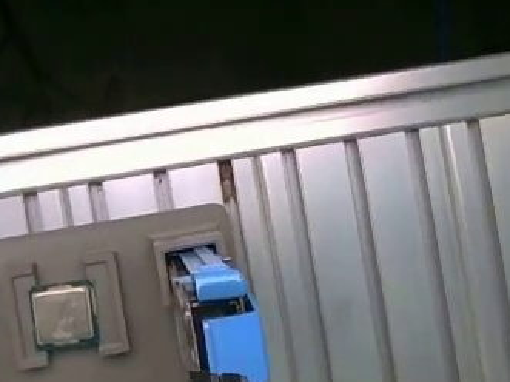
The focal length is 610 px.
**Looking at the square silver processor chip, how wide is it? Answer in m. Leave out the unit.**
0.033

**What's the depth to the square silver processor chip? Answer in m. Leave out the unit.**
0.346

